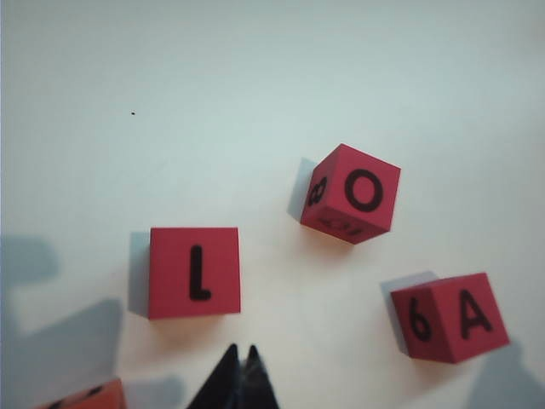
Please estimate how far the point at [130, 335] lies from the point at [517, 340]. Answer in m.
It's about 0.314 metres.

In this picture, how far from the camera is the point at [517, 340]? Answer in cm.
Depth: 33.4 centimetres.

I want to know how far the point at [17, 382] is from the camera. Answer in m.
Maybe 0.224 metres.

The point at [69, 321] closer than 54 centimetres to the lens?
Yes

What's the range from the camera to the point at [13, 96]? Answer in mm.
Around 270 millimetres.

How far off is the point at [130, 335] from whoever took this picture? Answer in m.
Looks like 0.249 metres.

